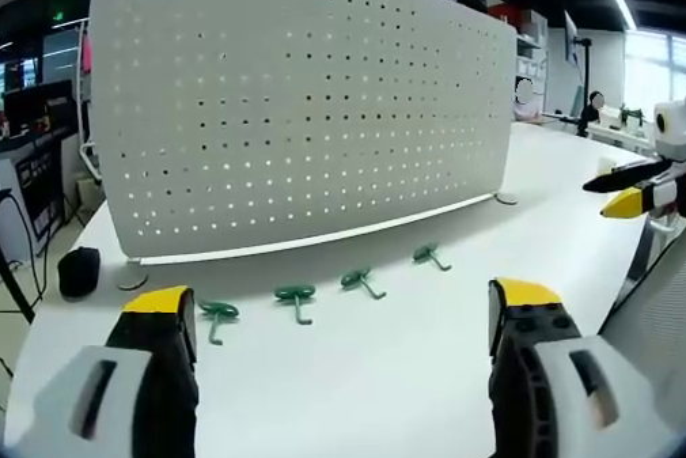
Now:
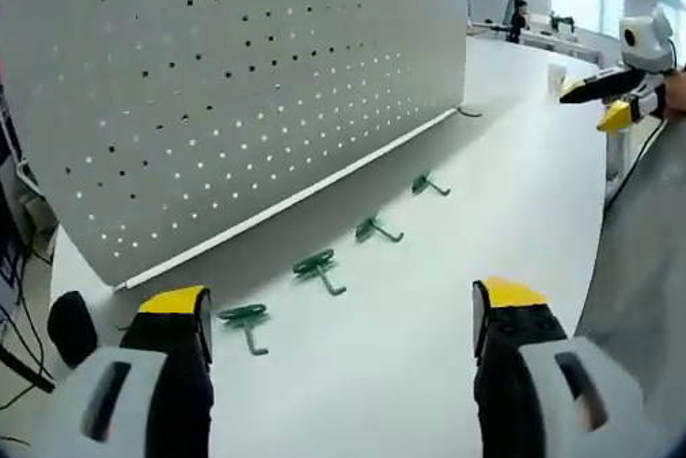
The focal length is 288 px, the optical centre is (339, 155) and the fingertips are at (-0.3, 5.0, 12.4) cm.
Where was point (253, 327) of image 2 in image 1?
[221, 323]
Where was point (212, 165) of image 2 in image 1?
[240, 189]
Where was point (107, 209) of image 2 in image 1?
[145, 195]
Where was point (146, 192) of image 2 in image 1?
[179, 193]
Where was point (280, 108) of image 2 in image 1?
[311, 158]
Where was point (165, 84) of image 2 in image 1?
[218, 115]
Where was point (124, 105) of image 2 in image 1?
[181, 121]
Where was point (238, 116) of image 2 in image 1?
[273, 155]
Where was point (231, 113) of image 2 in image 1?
[269, 151]
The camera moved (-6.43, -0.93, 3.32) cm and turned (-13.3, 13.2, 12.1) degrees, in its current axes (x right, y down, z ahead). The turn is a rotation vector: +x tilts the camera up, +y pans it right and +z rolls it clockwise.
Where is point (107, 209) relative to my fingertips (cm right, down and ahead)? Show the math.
Same point in image 1: (145, 195)
Lens distortion: too large to triangulate
Depth ≈ 20.5 cm
Right of the camera ≈ -22.1 cm
Down from the camera ≈ 5.2 cm
Offset = (right, down, depth) - fingertips = (-22.1, 5.2, 20.5) - (-0.3, 5.0, 12.4) = (-21.8, 0.2, 8.1) cm
Would closing now pinch that exact spot? no
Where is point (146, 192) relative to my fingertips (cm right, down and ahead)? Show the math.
Same point in image 1: (179, 193)
Lens distortion: too large to triangulate
Depth ≈ 23.0 cm
Right of the camera ≈ -18.6 cm
Down from the camera ≈ 3.6 cm
Offset = (right, down, depth) - fingertips = (-18.6, 3.6, 23.0) - (-0.3, 5.0, 12.4) = (-18.3, -1.4, 10.6) cm
Would closing now pinch that exact spot? no
